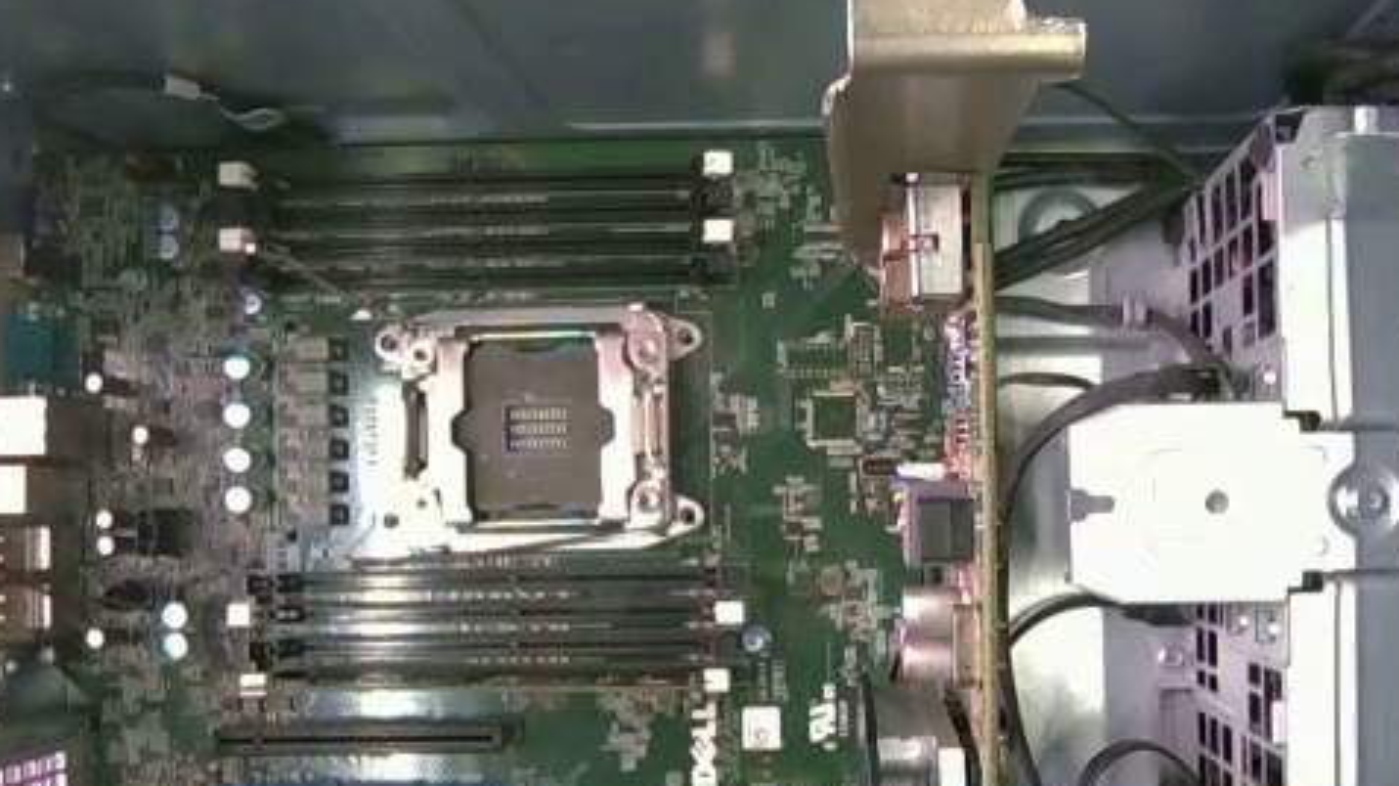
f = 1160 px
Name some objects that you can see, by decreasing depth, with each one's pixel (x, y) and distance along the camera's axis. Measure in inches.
black cable: [1019, 171]; 14.8 in
black cable: [1022, 262]; 14.7 in
black cable: [1039, 309]; 14.7 in

